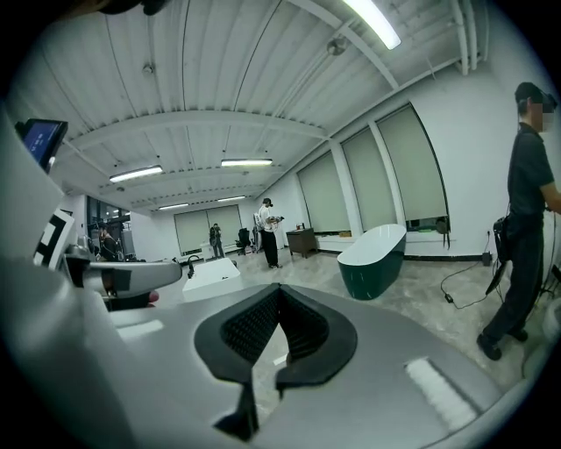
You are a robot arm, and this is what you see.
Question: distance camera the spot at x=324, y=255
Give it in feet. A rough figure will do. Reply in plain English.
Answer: About 10 feet.

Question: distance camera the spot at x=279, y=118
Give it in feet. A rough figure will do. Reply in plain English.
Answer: About 6 feet.

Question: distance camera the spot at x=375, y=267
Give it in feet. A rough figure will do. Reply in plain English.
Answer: About 4 feet.

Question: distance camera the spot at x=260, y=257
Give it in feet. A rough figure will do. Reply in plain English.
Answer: About 14 feet.

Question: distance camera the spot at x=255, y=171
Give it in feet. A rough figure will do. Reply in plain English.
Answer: About 12 feet.

